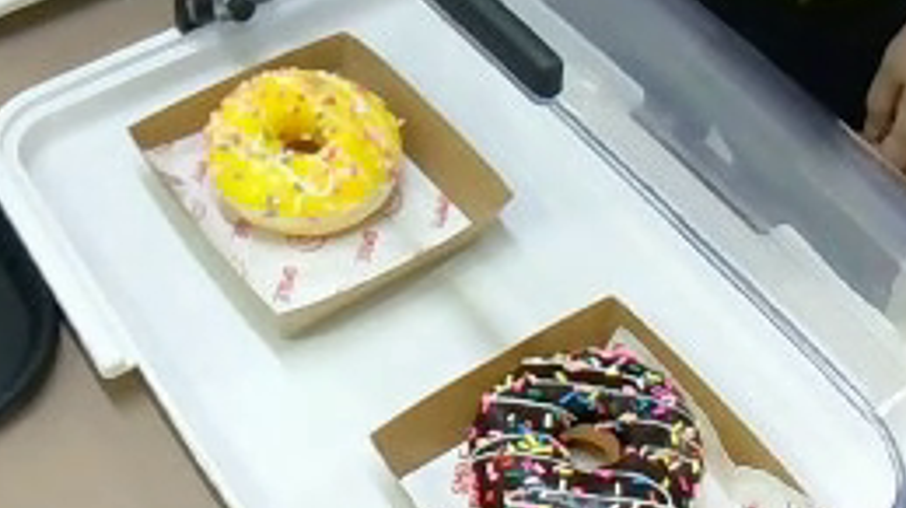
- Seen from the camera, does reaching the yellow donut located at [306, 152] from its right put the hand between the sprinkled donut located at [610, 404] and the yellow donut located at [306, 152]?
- yes
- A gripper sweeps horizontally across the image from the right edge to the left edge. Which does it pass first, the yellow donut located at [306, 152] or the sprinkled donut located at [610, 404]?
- the sprinkled donut
